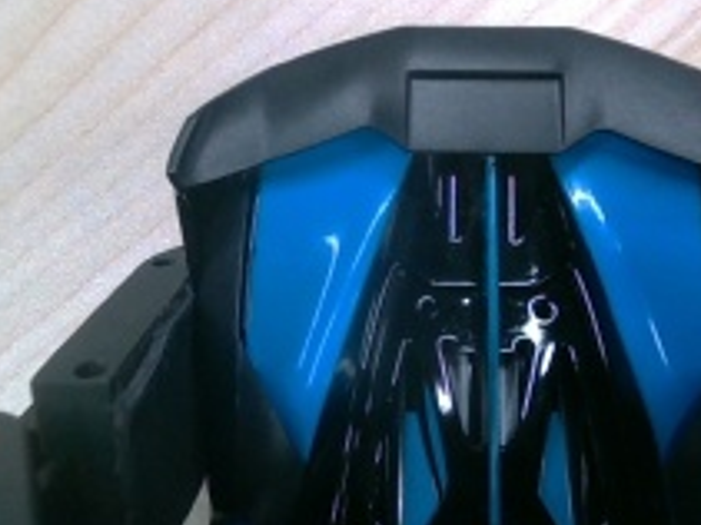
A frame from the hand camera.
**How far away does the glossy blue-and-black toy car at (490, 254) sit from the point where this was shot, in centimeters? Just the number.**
7.3

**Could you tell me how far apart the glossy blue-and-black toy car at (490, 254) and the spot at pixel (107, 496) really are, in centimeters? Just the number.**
4.3

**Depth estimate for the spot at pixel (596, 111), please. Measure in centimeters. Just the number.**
6.9

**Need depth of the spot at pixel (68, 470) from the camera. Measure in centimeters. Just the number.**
6.7

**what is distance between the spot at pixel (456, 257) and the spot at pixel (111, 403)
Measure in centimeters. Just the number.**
3.5

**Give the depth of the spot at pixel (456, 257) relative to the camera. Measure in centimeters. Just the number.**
7.4

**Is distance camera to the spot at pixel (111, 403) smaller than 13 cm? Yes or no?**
Yes

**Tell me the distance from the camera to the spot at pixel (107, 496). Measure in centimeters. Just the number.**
6.7

